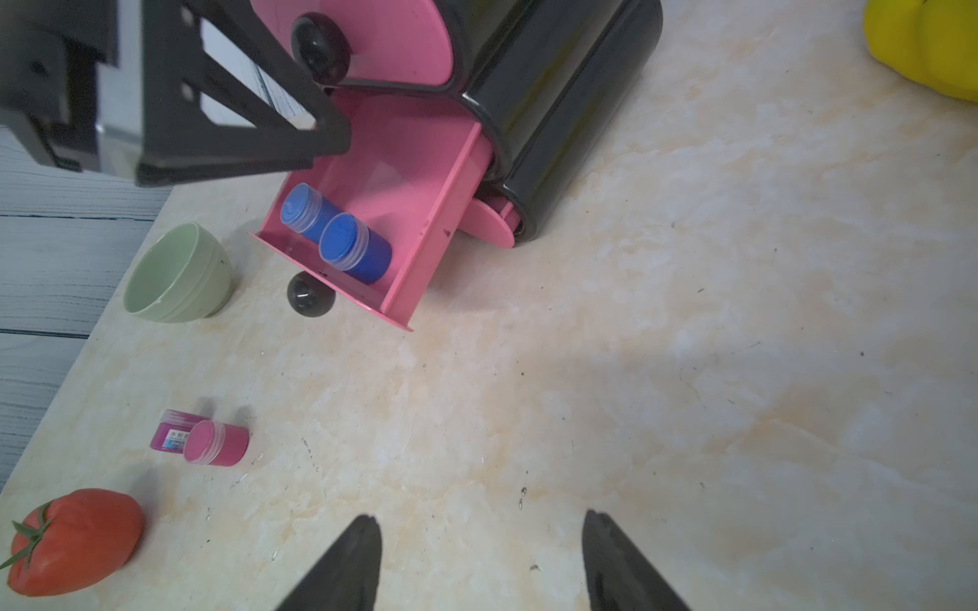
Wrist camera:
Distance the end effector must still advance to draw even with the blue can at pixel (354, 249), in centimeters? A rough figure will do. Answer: 14cm
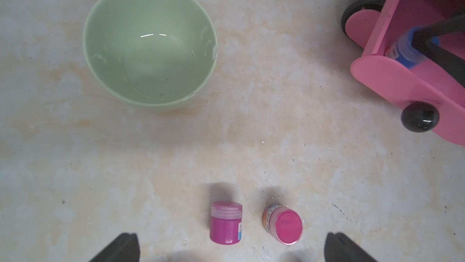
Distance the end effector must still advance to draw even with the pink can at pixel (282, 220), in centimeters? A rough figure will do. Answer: 8cm
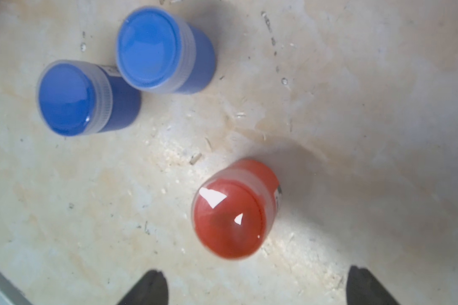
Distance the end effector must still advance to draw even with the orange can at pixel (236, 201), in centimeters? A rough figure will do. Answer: 2cm
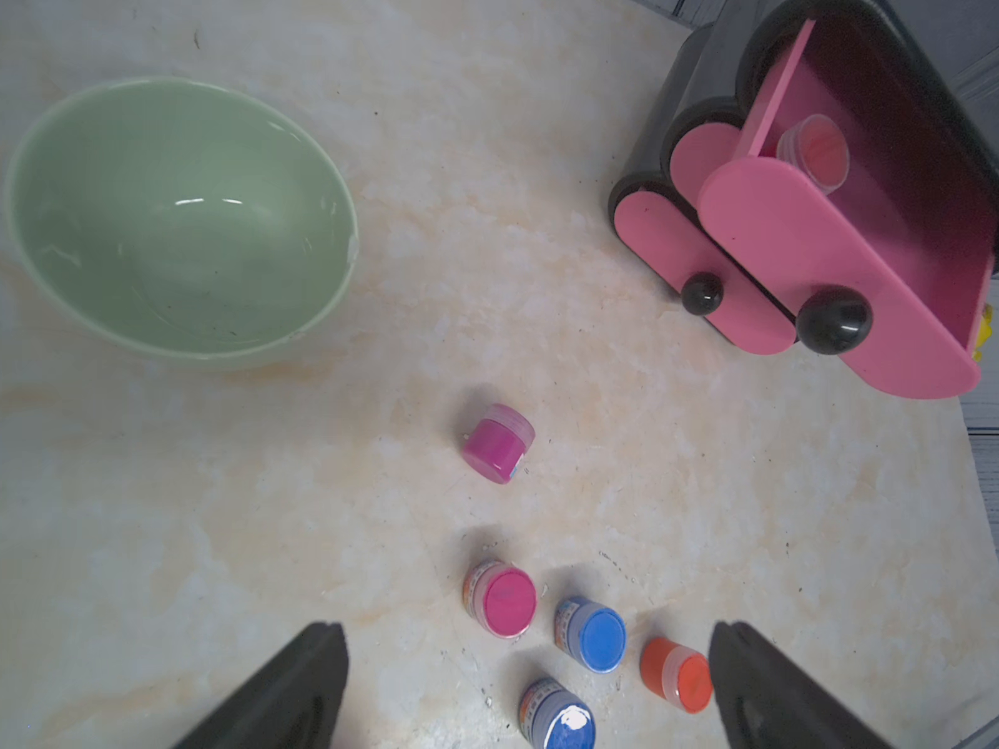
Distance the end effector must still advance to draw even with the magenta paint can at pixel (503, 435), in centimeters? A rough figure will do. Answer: 14cm
